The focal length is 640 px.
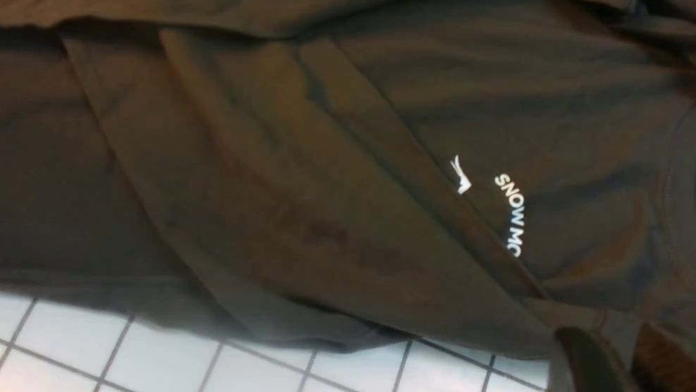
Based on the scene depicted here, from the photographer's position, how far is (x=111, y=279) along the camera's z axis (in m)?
0.352

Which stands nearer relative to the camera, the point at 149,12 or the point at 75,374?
the point at 75,374

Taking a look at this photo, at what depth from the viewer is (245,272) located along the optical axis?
1.186 feet

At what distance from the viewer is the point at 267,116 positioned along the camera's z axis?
0.389 metres

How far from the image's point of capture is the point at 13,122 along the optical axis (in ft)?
1.211

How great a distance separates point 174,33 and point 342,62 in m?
0.102

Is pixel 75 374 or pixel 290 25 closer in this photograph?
pixel 75 374

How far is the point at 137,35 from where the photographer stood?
394mm

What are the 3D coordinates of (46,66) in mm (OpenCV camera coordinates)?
(-172, -74, 381)

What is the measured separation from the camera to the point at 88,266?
352 mm

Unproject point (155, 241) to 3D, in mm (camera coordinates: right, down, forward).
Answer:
(-106, 25, 360)

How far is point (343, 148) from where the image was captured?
1.277 ft

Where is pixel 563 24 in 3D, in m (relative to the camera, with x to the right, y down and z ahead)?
(0.148, -0.118, 0.437)

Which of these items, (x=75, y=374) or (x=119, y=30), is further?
(x=119, y=30)

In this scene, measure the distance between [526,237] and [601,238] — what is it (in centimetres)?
5.0

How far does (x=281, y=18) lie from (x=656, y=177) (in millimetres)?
263

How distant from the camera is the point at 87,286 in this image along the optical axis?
34.9 centimetres

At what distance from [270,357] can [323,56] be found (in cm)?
18.6

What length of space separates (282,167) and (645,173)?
0.235 m

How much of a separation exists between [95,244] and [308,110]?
0.142m

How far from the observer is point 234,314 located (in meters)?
0.354
